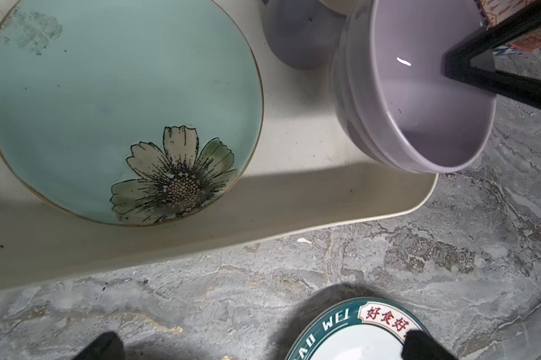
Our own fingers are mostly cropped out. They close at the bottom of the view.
(1) Right or left: which way to slide the gripper toward the mint-green floral plate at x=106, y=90? Reply in plain English.
Solution: Left!
(2) How far does the TCP still need to travel forward to reach the level of the mint-green floral plate, in cm? A rough figure will do. Reply in plain English.
Solution: It's 18 cm.
(3) Does pointing the jaws straight at the mint-green floral plate require an upward or a downward shift in the gripper camera image? Reply in plain English.
Solution: Up in the wrist-cam view.
